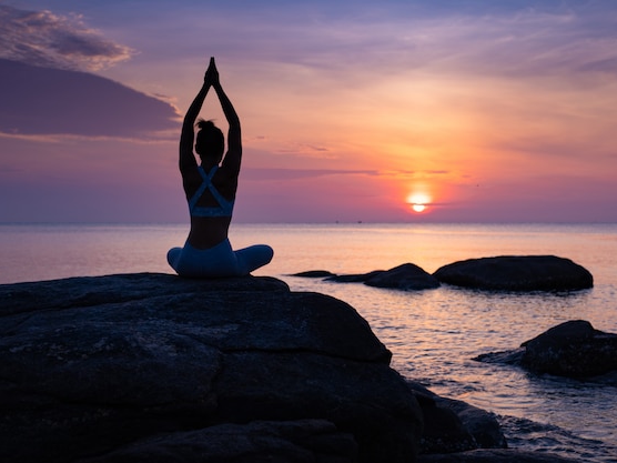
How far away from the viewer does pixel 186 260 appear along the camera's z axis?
8535mm

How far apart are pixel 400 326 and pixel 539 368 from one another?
7.80 meters

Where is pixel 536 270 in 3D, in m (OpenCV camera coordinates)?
(14.25, 2.43, 36.85)

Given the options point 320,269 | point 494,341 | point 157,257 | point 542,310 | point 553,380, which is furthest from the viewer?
point 157,257

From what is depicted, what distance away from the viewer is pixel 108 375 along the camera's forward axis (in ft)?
18.1

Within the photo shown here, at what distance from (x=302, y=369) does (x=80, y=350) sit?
2.32 metres

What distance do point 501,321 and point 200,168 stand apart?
19286 mm

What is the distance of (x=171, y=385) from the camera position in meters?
5.64

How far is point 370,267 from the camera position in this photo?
57.5m

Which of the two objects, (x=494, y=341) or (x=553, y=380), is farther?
(x=494, y=341)

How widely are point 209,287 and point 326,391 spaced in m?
2.54

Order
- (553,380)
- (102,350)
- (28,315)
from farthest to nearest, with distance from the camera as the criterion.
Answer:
(553,380), (28,315), (102,350)

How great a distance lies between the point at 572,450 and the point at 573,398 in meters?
3.53

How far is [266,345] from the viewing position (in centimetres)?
661

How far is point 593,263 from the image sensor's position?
57823 millimetres

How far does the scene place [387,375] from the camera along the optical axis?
23.0ft

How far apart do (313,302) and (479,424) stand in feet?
14.3

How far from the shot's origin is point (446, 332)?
22.1 m

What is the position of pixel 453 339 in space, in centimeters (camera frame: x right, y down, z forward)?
(510, 379, 2077)

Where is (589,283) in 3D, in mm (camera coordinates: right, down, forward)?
(18251, 3386, 38247)

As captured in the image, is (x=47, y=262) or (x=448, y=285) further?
(x=47, y=262)

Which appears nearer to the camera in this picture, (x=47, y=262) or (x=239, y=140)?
(x=239, y=140)

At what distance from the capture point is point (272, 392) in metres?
6.13
